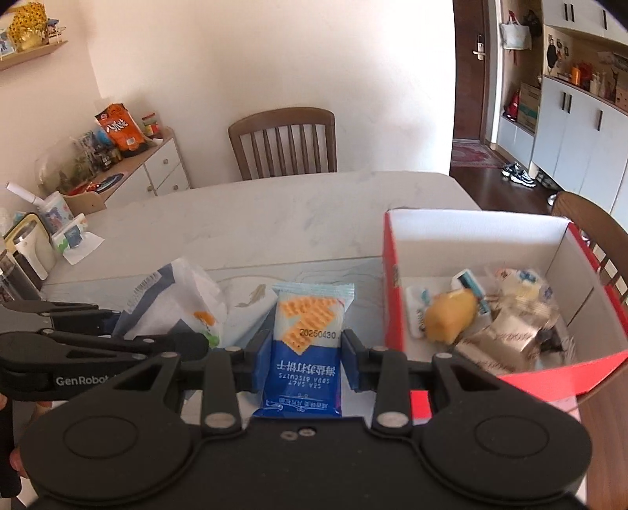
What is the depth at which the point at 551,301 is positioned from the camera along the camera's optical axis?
317mm

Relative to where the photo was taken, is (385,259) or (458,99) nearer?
(385,259)

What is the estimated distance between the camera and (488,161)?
2.246 meters

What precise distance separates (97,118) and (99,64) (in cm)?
34.6

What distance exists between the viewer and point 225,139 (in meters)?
1.201

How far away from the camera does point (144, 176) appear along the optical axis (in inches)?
37.89

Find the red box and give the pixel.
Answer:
[391, 283]

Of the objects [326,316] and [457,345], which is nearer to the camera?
[326,316]

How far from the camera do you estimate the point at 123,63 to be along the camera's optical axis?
0.878m

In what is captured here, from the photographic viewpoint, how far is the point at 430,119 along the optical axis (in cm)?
110.4

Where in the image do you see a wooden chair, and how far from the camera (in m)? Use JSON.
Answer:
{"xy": [283, 142], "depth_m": 1.205}

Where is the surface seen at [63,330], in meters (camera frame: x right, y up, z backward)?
(-0.167, -0.043, -0.143)

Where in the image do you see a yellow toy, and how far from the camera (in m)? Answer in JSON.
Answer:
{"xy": [448, 319], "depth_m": 0.275}

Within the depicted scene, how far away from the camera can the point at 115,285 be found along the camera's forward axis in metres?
0.469

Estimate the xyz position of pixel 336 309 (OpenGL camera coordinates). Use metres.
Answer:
(0.015, -0.022, -0.151)

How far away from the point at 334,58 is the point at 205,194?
804 mm

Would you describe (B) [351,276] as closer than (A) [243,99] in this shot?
Yes

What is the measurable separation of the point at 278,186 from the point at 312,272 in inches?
11.34

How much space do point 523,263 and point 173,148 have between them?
1361 millimetres

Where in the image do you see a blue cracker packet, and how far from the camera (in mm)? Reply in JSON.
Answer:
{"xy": [304, 353], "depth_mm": 137}

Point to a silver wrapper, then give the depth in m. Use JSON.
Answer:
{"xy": [505, 338], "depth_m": 0.237}

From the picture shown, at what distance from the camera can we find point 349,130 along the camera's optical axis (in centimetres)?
117.1
